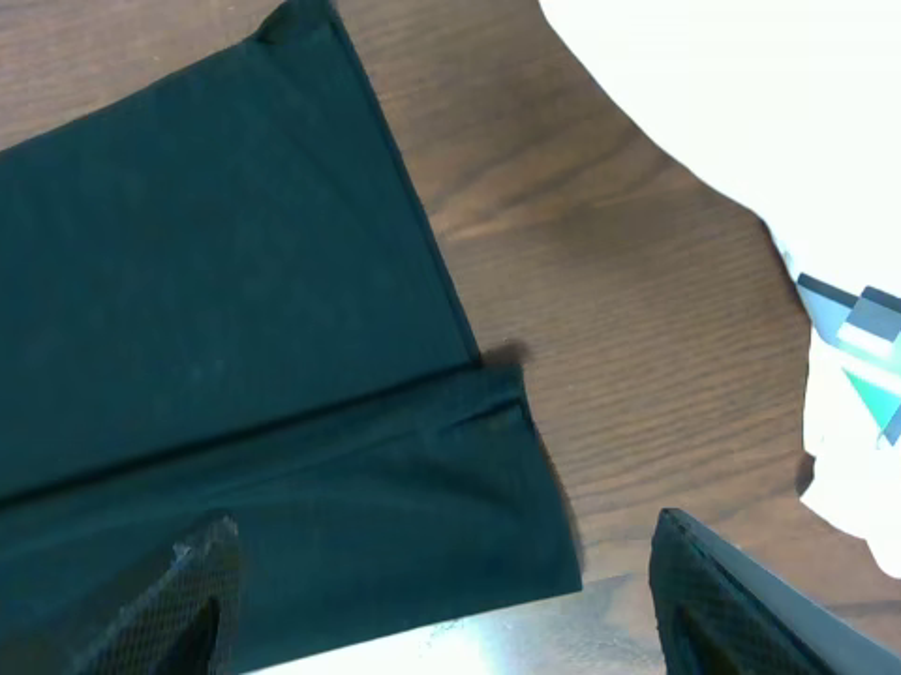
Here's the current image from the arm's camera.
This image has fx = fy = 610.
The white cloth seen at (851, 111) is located 10.7 inches from the end effector's fingertips.
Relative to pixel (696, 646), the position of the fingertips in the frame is higher.
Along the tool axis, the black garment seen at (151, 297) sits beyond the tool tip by 9.2 inches.
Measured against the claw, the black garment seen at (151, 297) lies left.
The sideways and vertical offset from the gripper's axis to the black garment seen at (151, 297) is 6.3 inches left and 1.8 inches down.
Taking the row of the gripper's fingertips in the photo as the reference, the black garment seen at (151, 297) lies above it.
